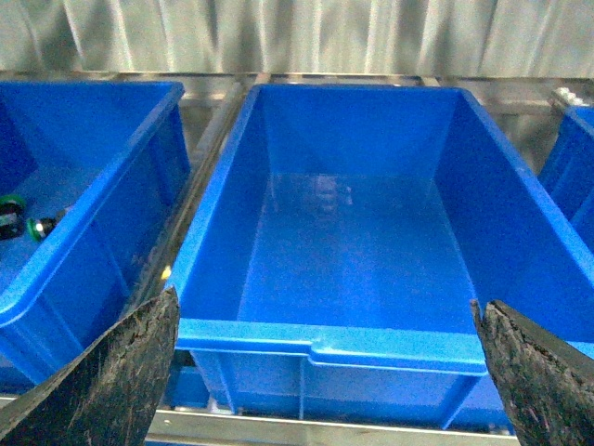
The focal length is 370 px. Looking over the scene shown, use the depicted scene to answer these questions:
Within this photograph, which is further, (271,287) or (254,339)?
(271,287)

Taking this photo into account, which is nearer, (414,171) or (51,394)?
(51,394)

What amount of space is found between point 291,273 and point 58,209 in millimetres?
426

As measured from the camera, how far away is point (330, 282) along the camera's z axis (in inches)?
20.58

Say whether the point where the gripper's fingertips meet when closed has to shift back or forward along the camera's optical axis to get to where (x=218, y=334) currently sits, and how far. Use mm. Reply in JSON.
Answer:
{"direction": "forward", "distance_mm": 159}

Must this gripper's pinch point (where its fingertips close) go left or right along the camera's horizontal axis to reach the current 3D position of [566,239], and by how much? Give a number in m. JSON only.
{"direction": "right", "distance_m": 0.233}

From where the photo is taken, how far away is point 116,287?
435mm

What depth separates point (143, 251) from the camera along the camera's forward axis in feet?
1.676

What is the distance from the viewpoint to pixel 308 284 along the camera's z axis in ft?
1.709

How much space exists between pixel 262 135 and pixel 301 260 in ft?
0.797

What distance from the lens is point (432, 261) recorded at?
0.552 metres

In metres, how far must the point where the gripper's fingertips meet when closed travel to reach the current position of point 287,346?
0.163

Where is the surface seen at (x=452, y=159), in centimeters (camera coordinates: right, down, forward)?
(26.3, -11.6, 62.6)

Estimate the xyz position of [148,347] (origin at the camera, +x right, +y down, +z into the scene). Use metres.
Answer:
(-0.034, 0.027, 0.084)

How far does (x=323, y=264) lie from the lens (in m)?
0.550

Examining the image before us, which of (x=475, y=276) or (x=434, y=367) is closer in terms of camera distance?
(x=434, y=367)

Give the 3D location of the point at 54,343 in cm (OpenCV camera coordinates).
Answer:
(-21.7, 10.3, 32.6)

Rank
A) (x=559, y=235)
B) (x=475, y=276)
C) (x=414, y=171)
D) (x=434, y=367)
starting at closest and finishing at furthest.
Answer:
(x=434, y=367) < (x=559, y=235) < (x=475, y=276) < (x=414, y=171)

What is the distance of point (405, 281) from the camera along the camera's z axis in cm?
52.3

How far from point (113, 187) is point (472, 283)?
18.78 inches

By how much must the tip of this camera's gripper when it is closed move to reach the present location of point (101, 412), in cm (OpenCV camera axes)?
(-4.5, 1.3, -3.0)

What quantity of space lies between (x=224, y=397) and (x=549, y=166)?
22.96 inches

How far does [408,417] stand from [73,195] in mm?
653

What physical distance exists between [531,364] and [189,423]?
0.369m

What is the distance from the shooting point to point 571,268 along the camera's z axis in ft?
1.027

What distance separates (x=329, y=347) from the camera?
0.247 m

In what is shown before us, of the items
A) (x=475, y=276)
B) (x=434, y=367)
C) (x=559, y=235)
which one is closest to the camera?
(x=434, y=367)
